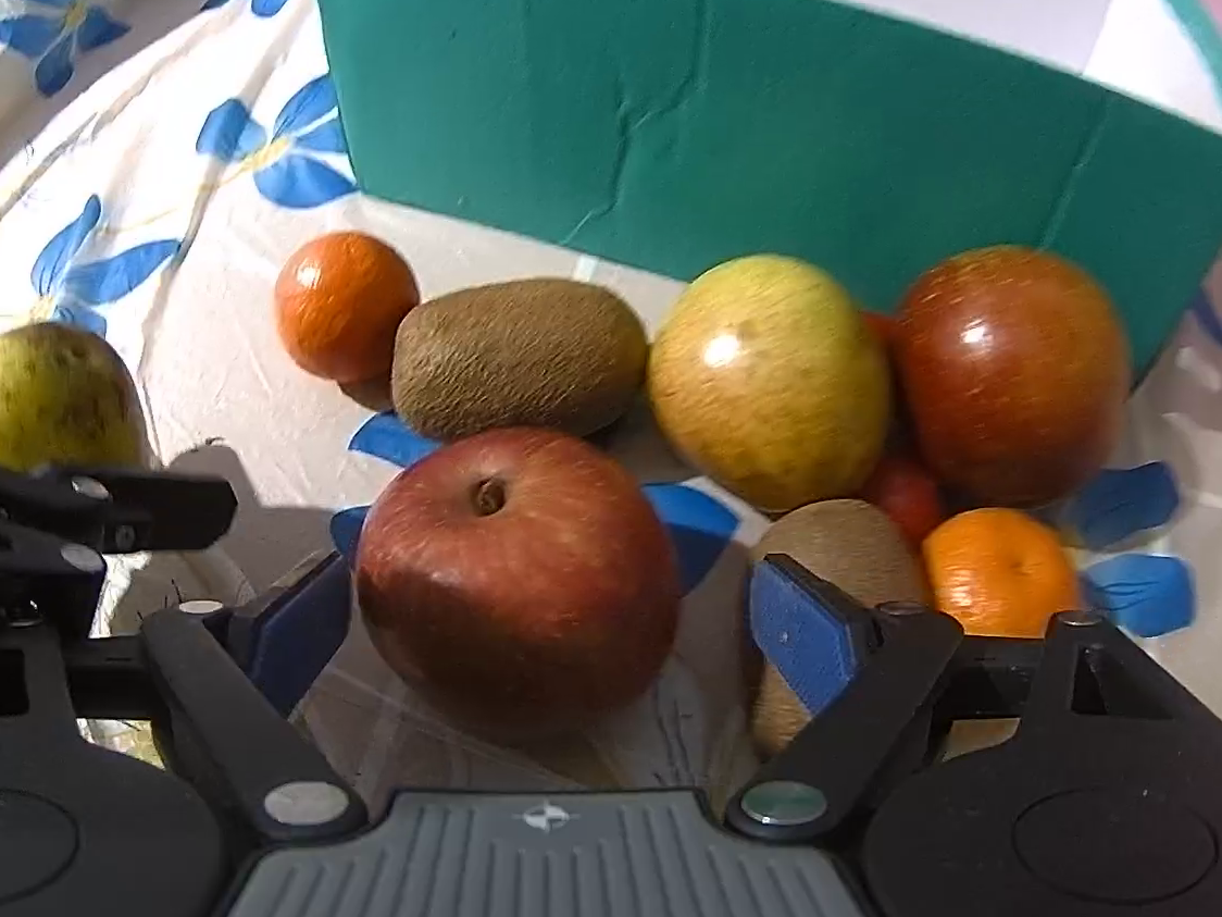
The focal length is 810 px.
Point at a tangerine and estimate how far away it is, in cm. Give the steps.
Position in the image: (346, 301)
Opposite edges: (322, 378), (365, 233)
Apparent span = √((365 - 322)² + (378 - 233)²) = 151 px
Real span ≈ 4.2 cm
Depth = focal length · real span / apparent span = 810 · 4.2 / 151 = 22.5 cm
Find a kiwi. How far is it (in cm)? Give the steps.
Position in the image: (520, 355)
Opposite edges: (392, 361), (648, 355)
Apparent span = √((648 - 392)² + (361 - 355)²) = 256 px
Real span ≈ 6.6 cm
Depth = focal length · real span / apparent span = 810 · 6.6 / 256 = 20.9 cm
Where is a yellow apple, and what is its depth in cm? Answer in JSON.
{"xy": [770, 379], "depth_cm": 17.7}
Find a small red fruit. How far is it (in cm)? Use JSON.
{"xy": [906, 493], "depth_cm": 18.8}
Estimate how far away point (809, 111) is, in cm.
19.4
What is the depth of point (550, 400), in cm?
20.0
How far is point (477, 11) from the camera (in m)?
0.211
